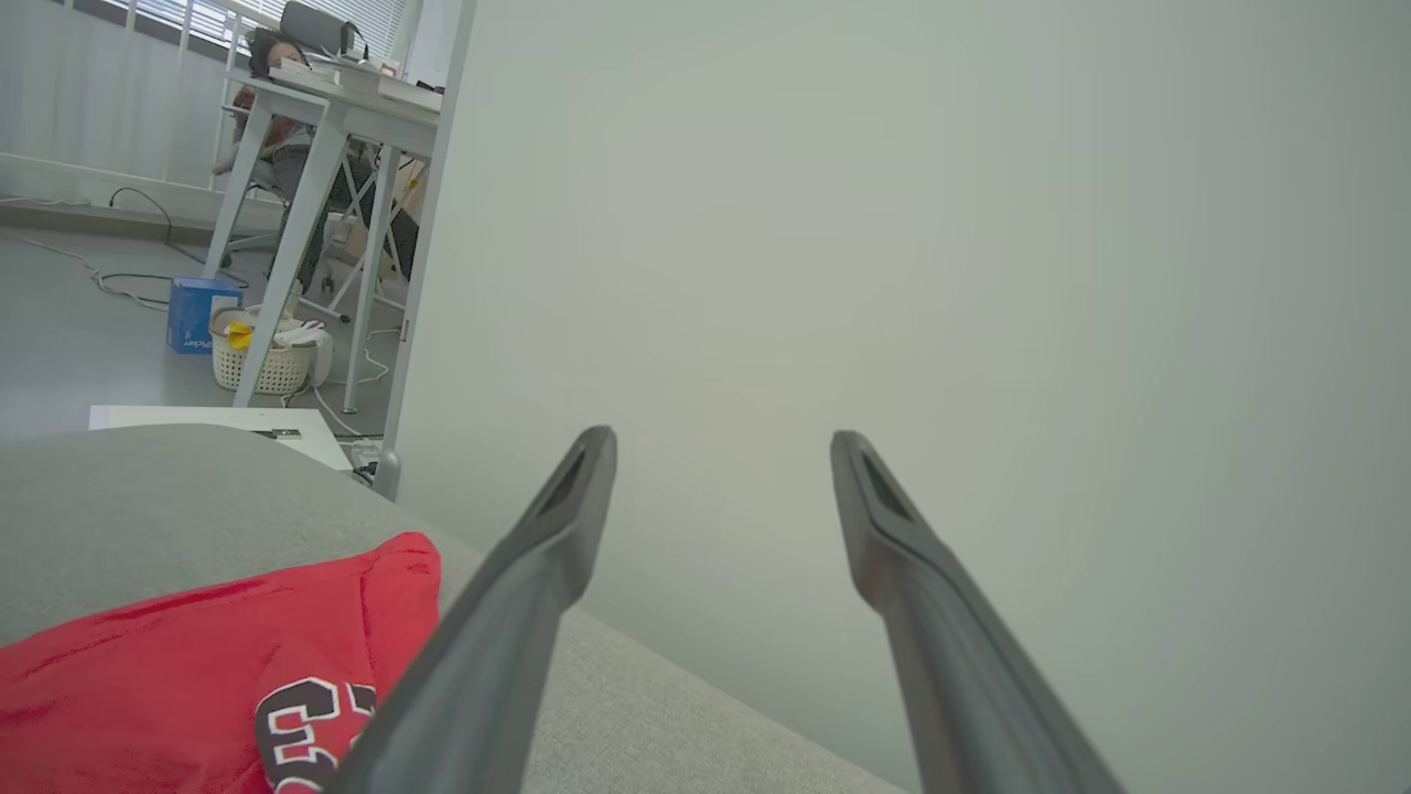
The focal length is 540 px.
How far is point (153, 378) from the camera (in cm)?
116.2
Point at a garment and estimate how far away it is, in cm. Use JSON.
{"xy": [203, 690], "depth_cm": 26.4}
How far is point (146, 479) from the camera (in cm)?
40.9
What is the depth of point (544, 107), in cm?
61.2
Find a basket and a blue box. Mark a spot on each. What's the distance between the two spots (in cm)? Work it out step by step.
Basket: pixel (287, 362), depth ≈ 123.8 cm
Blue box: pixel (203, 296), depth ≈ 131.2 cm
Offset in the image plane ≈ 32.9 cm
Depth offset = 131.2 − 123.8 = 7.4 cm
Total distance = √(offset in the image plane² + depth offset²) = √(32.9² + 7.4²) = 33.7 cm
